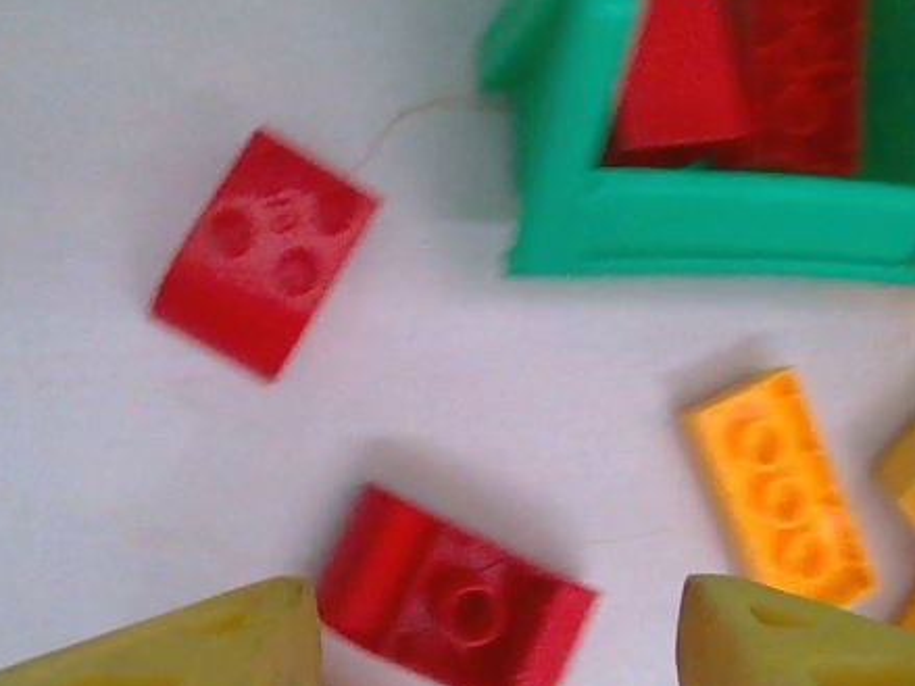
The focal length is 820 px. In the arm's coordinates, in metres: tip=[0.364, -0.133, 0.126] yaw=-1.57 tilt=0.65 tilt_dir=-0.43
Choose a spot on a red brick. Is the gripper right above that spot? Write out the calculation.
Red brick: at (440, 591)
Spot straight below the gripper: (376, 527)
Gap right in the picture ≈ 0.014 m
Gap up in the picture ≈ -0.014 m
Picture right, in the arm's axes = (cos(yaw), sin(yaw)) = (cos(-1.57), sin(-1.57)) = (0.001, -1.000)
Picture up, in the arm's axes = (-sin(yaw), cos(yaw)) = (1.000, 0.001)
Move = gap right * picture right + gap up * picture up = 0.014 * (0.001, -1.000) + (-0.014) * (1.000, 0.001) = (-0.014, -0.014) m
Goal = tip + move = (0.364, -0.133) + (-0.014, -0.014) = (0.350, -0.147) m
Length of the move = sqrt((-0.014)^2 + (-0.014)^2) = 0.01980 m
Lined up (within 0.02 m)? 0.01980 < 0.02, so yes
